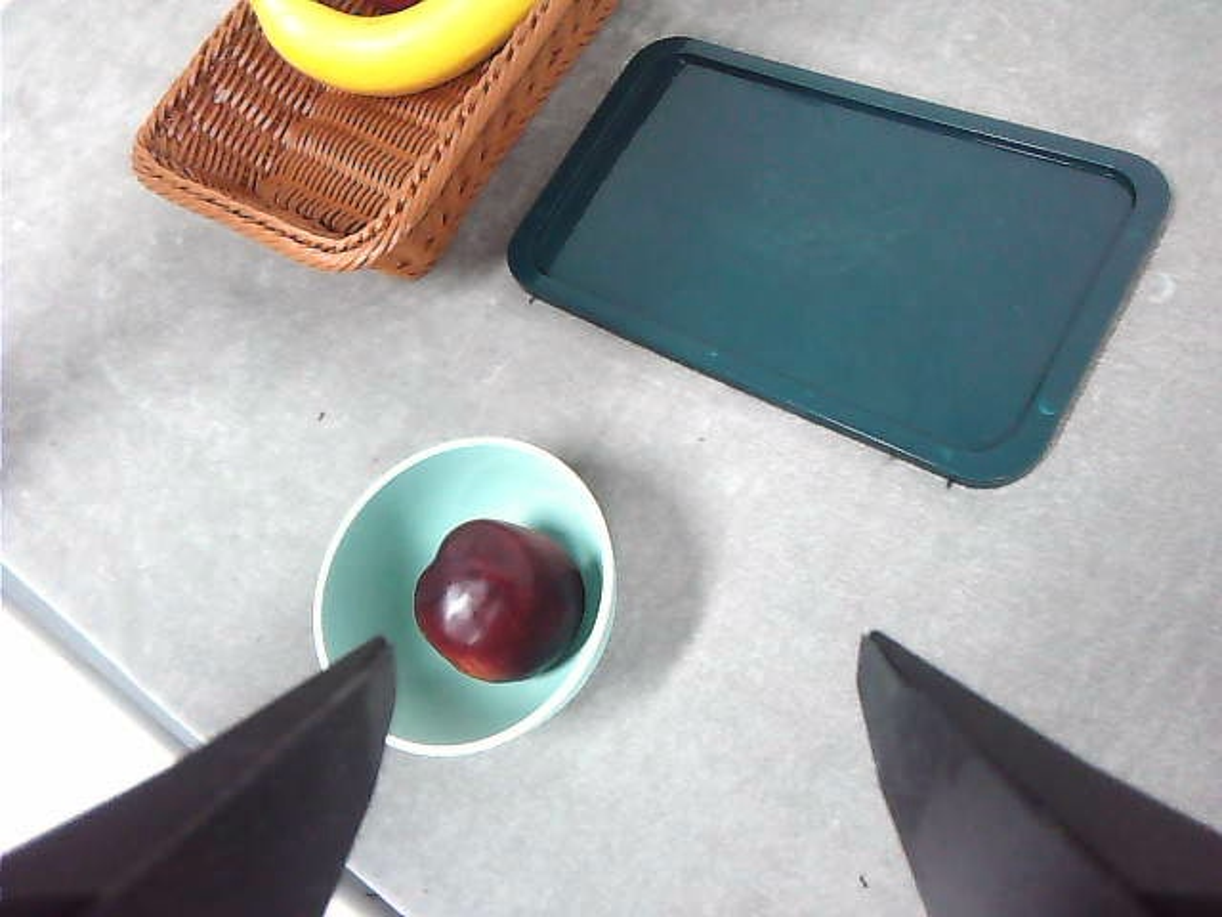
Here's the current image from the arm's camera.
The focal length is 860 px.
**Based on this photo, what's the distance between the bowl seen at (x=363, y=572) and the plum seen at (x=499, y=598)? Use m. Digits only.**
0.067

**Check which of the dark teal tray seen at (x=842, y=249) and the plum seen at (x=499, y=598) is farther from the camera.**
dark teal tray

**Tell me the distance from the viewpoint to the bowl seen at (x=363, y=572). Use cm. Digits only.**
34.3

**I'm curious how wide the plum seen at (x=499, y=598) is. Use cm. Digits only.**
6.2

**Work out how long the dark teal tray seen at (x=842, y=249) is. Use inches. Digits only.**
10.6

